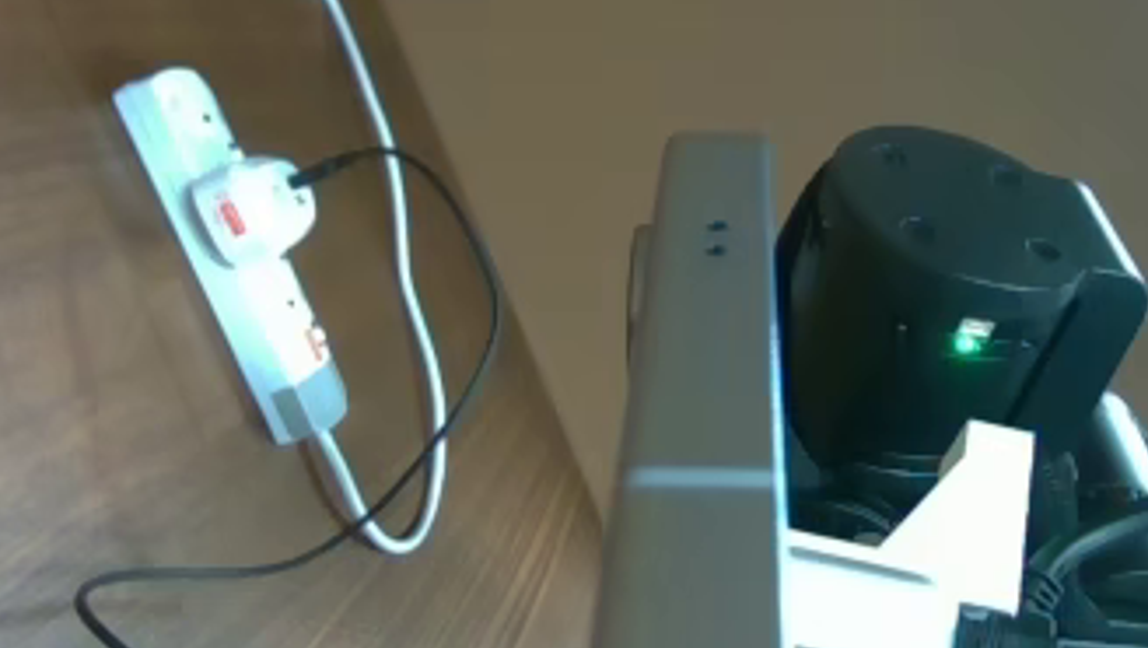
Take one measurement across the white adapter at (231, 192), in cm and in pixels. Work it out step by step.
Actual size ~ 20.5 cm
Edge pixels: (172, 68), (339, 419)
Size in the image = sqrt((339 - 172)**2 + (419 - 68)**2) = 389 px
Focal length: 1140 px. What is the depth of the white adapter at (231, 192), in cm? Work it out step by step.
Depth = focal length * actual size / size in the image = 1140 * 20.5 / 389 = 60.1 cm
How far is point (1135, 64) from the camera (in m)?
0.896
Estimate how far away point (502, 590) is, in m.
0.826
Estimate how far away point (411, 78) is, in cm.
94.8
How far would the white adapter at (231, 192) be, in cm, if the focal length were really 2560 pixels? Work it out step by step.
Depth = focal length * actual size / size in the image = 2560 * 20.5 / 389 = 134.9 cm
